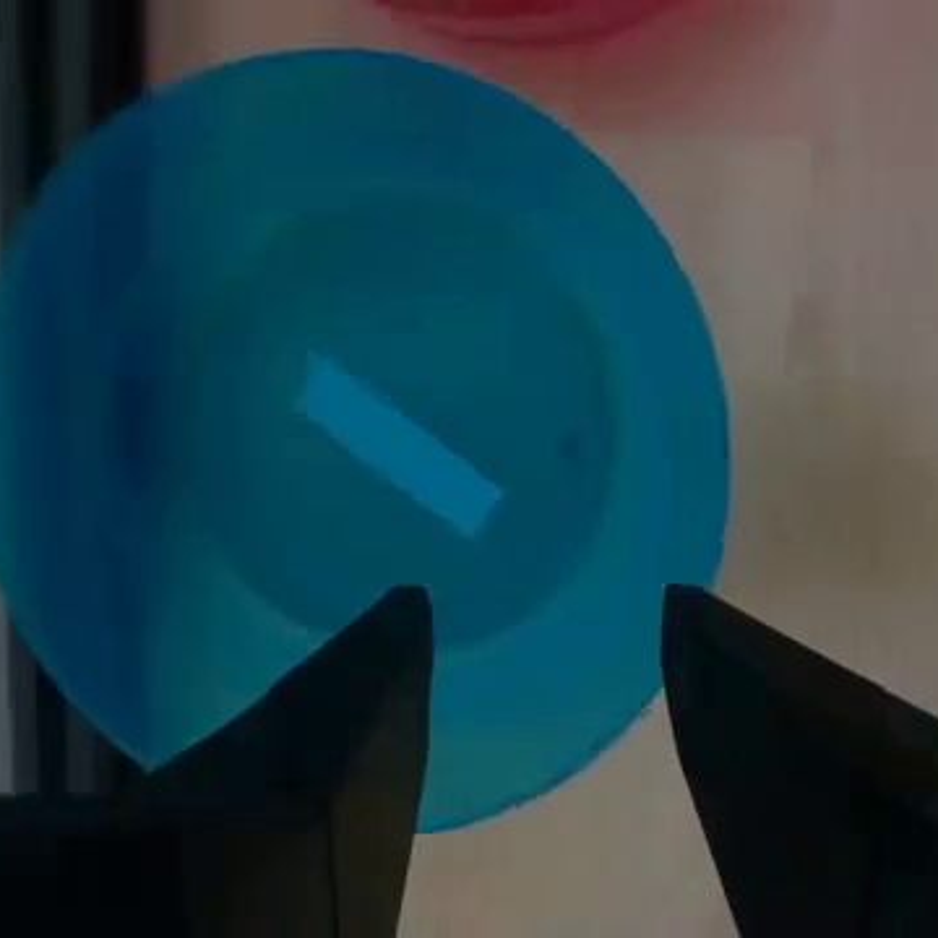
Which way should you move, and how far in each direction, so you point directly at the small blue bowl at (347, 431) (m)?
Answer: 0.034 m left; 0.011 m up
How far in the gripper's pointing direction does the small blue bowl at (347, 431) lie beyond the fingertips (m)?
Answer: Around 0.051 m
